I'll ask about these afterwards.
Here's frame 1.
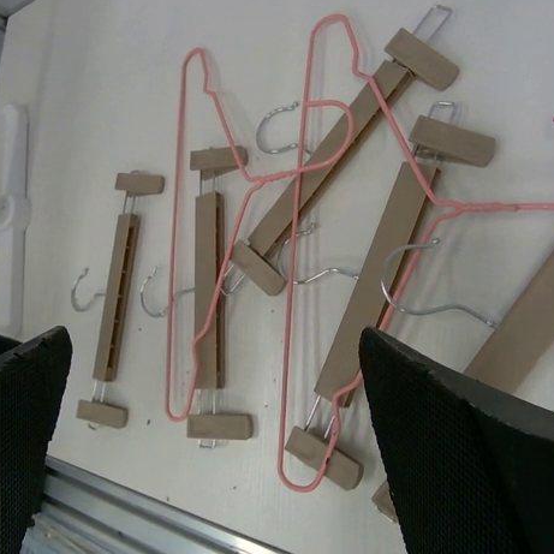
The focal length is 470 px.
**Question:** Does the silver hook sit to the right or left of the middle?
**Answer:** right

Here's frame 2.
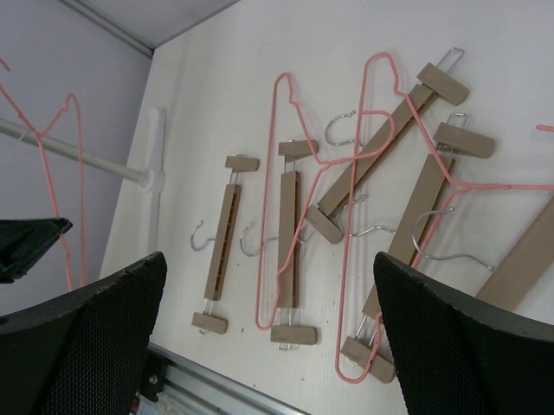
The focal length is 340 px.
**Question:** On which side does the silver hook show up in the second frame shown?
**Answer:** right

